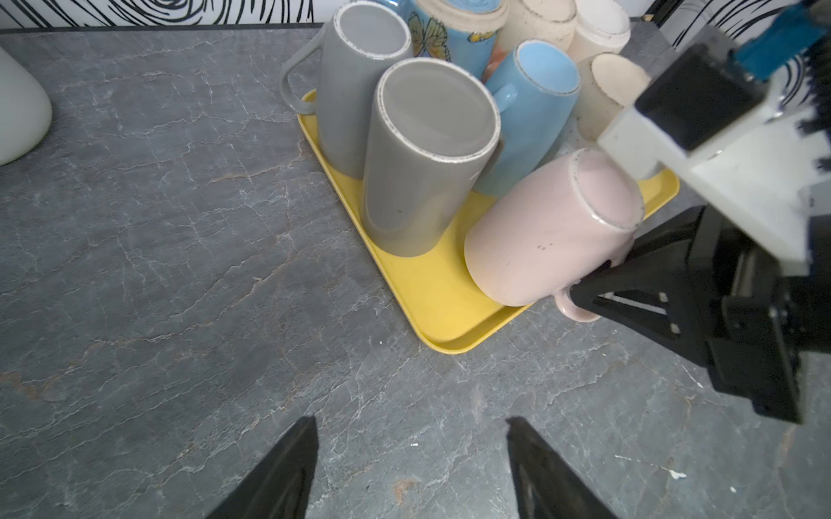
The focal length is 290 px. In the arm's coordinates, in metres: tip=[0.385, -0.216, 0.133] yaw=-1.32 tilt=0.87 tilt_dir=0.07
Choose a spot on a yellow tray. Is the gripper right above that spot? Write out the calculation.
Yellow tray: pixel (454, 316)
Where the gripper would land: (372, 409)
Error right in the picture ≈ 0.065 m
Error up in the picture ≈ 0.066 m
Picture right, in the arm's axes = (cos(yaw), sin(yaw)) = (cos(-1.32), sin(-1.32)) = (0.248, -0.969)
Picture up, in the arm's axes = (-sin(yaw), cos(yaw)) = (0.969, 0.248)
Move = error right × picture right + error up × picture up = 0.065 × (0.248, -0.969) + 0.066 × (0.969, 0.248) = (0.080, -0.047) m
Goal = tip + move = (0.385, -0.216) + (0.080, -0.047) = (0.465, -0.263) m
Length of the move = √(0.080² + (-0.047)²) = 0.093 m
Lined up (within 0.02 m)? 0.093 ≥ 0.02, so no
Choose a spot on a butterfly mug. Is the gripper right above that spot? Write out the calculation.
Butterfly mug: pixel (454, 27)
Where the gripper would land: (372, 409)
Error right in the picture ≈ 0.036 m
Error up in the picture ≈ 0.232 m
Picture right, in the arm's axes = (cos(yaw), sin(yaw)) = (cos(-1.32), sin(-1.32)) = (0.248, -0.969)
Picture up, in the arm's axes = (-sin(yaw), cos(yaw)) = (0.969, 0.248)
Move = error right × picture right + error up × picture up = 0.036 × (0.248, -0.969) + 0.232 × (0.969, 0.248) = (0.234, 0.023) m
Goal = tip + move = (0.385, -0.216) + (0.234, 0.023) = (0.619, -0.193) m
Length of the move = √(0.234² + 0.023²) = 0.235 m
Lined up (within 0.02 m)? 0.235 ≥ 0.02, so no
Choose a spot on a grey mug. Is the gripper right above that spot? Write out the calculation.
Grey mug: pixel (434, 123)
Where the gripper would land: (372, 409)
Error right in the picture ≈ 0.017 m
Error up in the picture ≈ 0.143 m
Picture right, in the arm's axes = (cos(yaw), sin(yaw)) = (cos(-1.32), sin(-1.32)) = (0.248, -0.969)
Picture up, in the arm's axes = (-sin(yaw), cos(yaw)) = (0.969, 0.248)
Move = error right × picture right + error up × picture up = 0.017 × (0.248, -0.969) + 0.143 × (0.969, 0.248) = (0.143, 0.019) m
Goal = tip + move = (0.385, -0.216) + (0.143, 0.019) = (0.528, -0.197) m
Length of the move = √(0.143² + 0.019²) = 0.144 m
Lined up (within 0.02 m)? 0.144 ≥ 0.02, so no
